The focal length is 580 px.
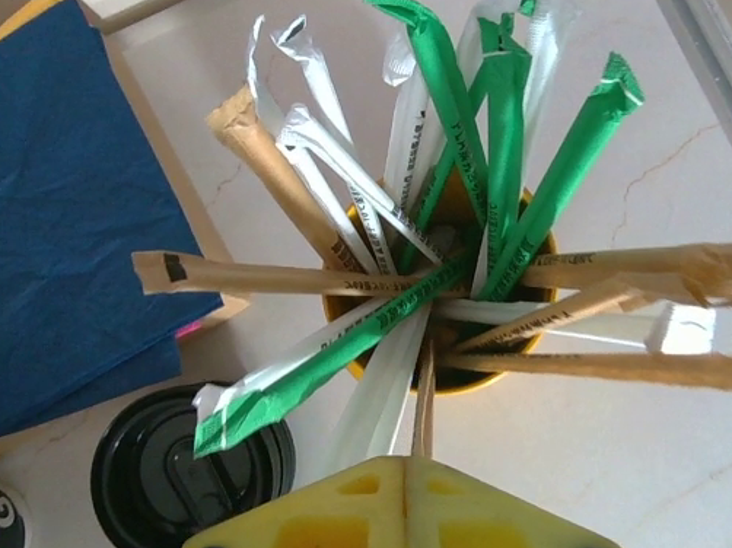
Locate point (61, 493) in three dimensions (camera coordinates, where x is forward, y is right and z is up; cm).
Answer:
(35.8, -18.7, -13.5)

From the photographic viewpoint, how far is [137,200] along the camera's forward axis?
0.306 m

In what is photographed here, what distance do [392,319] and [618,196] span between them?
189mm

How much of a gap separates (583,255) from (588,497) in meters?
0.189

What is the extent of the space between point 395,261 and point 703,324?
0.136 meters

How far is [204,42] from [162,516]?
294mm

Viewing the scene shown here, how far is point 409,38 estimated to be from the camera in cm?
15.0

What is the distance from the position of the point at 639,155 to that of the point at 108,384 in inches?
12.66

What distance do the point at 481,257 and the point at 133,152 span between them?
0.636 feet

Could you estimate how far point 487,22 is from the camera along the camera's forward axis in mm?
152

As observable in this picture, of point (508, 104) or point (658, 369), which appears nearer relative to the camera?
point (658, 369)

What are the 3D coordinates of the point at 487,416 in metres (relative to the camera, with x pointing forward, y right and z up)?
(0.322, 0.069, -0.081)

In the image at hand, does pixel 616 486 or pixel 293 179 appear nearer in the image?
pixel 293 179

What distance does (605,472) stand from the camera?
30.7cm

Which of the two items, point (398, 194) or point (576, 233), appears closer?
point (398, 194)

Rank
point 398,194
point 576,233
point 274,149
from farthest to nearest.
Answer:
point 576,233, point 398,194, point 274,149

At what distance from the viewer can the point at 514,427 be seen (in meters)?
0.318

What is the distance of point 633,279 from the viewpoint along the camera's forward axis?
0.137 m

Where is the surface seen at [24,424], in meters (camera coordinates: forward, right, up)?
(0.304, -0.178, -0.079)

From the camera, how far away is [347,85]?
367 millimetres

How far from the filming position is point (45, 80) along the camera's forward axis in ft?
1.063

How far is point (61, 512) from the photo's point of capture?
356 mm

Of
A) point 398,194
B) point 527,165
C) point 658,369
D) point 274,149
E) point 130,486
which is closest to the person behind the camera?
point 658,369
